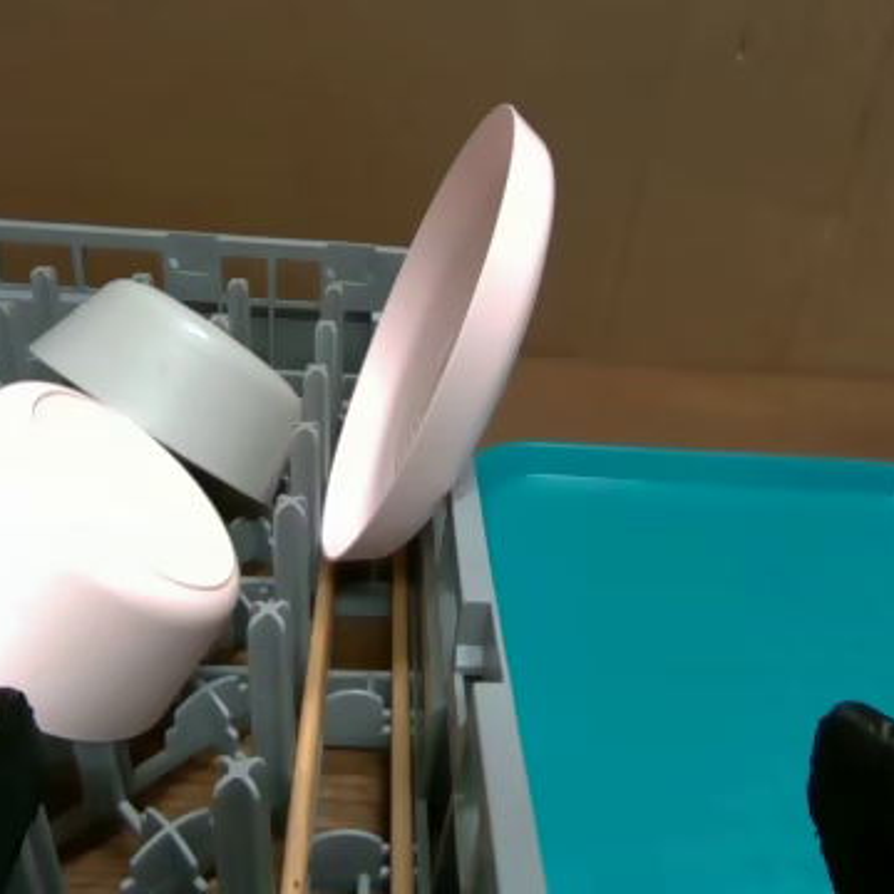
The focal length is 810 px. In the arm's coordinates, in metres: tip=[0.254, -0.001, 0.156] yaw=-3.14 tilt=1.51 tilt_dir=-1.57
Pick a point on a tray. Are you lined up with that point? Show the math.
Tray: pixel (733, 587)
Spot straight below the gripper: below the picture
Gap right in the picture: about 0.162 m
Gap up in the picture: about 0.242 m
Picture right, in the arm's axes = (cos(yaw), sin(yaw)) = (cos(-3.14), sin(-3.14)) = (-1.000, -0.002)
Picture up, in the arm's axes = (-sin(yaw), cos(yaw)) = (0.002, -1.000)
Move = gap right * picture right + gap up * picture up = 0.162 * (-1.000, -0.002) + 0.242 * (0.002, -1.000) = (-0.162, -0.242) m
New position = tip + move = (0.254, -0.001) + (-0.162, -0.242) = (0.092, -0.243) m
Distance to move = sqrt((-0.162)^2 + (-0.242)^2) = 0.291 m
Lined up (within 0.02 m)? 0.291 >= 0.02, so no
